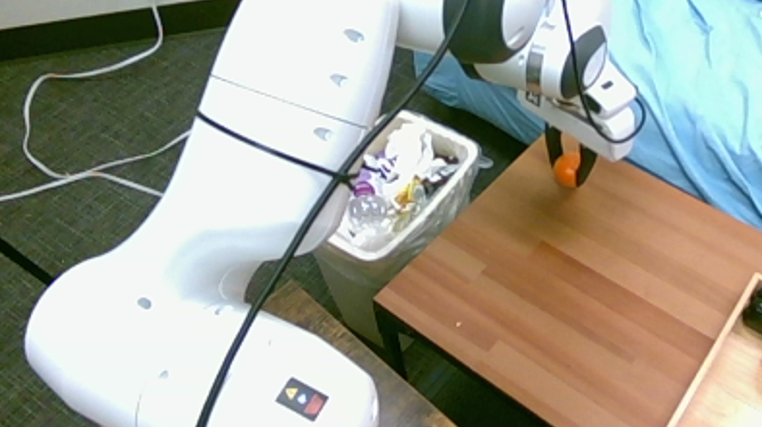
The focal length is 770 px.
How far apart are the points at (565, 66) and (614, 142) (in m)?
0.18
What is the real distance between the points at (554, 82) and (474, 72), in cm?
10.8
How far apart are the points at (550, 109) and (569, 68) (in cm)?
21.9
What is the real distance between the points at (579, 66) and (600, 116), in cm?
13.1
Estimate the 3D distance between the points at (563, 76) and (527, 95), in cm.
24.4
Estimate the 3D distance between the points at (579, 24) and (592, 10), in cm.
3.4
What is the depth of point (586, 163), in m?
1.15
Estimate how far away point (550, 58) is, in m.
0.93
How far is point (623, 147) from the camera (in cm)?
107.5
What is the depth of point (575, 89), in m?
0.94
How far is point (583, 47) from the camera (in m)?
0.93
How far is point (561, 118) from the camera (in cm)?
112.9
